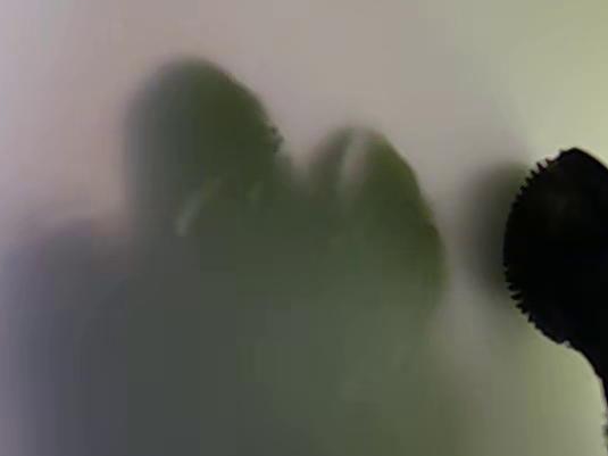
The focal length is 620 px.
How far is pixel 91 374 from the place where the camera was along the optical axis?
0.067 meters

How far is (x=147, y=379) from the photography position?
0.070 m

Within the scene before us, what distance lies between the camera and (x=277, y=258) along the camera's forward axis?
0.079 meters

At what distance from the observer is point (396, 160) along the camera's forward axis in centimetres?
8.9
